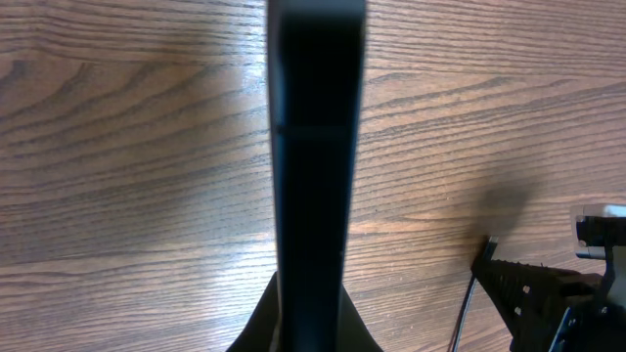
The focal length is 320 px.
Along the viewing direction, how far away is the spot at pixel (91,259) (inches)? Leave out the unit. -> 8.3
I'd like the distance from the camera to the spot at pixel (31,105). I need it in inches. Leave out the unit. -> 6.9
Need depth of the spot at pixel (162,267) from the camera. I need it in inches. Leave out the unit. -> 9.0
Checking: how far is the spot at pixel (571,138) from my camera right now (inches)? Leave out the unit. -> 12.3
